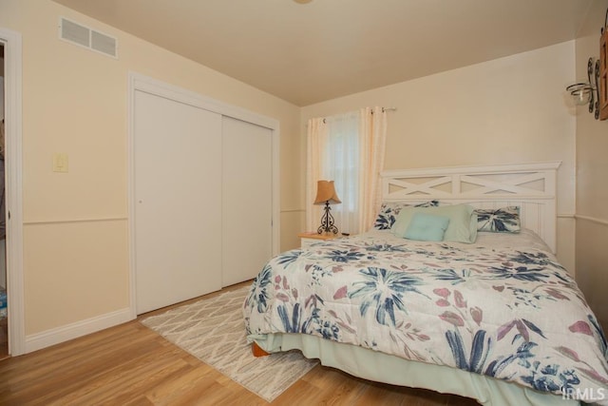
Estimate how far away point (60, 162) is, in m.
2.018
